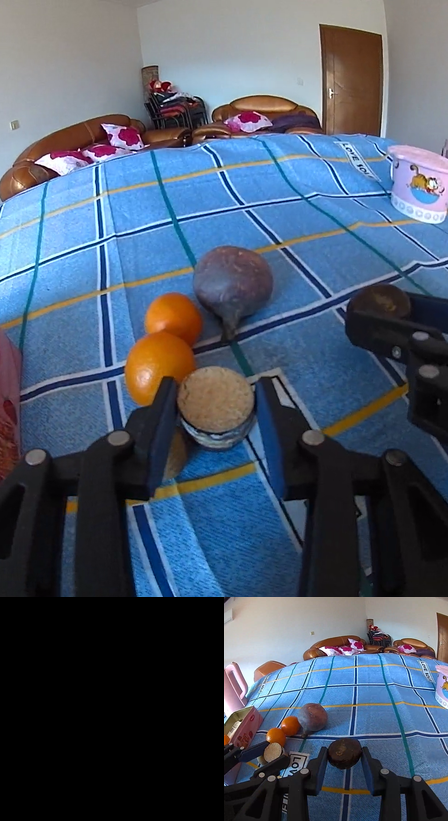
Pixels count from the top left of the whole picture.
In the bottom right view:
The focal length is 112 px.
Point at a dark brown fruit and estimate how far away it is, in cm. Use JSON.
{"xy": [344, 753], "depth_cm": 10.3}
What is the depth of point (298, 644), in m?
1.932
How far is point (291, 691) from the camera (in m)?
0.307
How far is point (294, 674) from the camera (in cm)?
35.0
